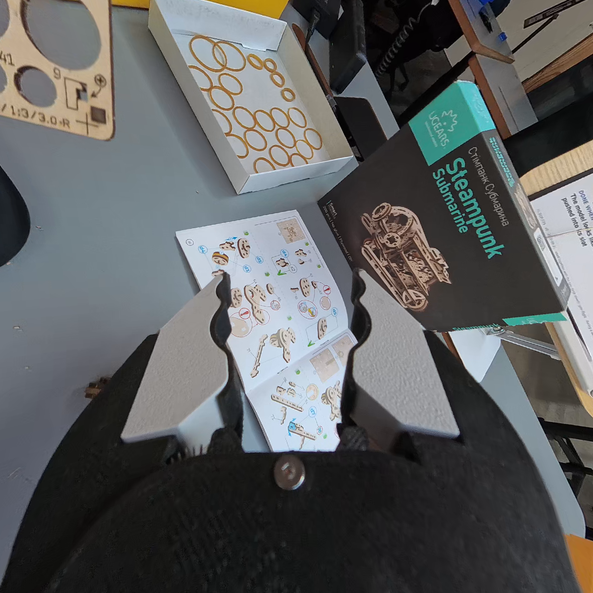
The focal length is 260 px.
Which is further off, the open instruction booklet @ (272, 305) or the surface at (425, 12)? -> It would be the surface at (425, 12).
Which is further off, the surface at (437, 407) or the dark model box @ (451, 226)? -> It would be the dark model box @ (451, 226).
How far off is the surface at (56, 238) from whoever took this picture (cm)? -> It's about 18 cm away.
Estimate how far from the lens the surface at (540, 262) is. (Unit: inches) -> Looks like 8 in.
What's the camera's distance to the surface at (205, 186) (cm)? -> Somewhere near 25 cm.
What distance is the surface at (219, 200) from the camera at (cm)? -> I'd estimate 25 cm.
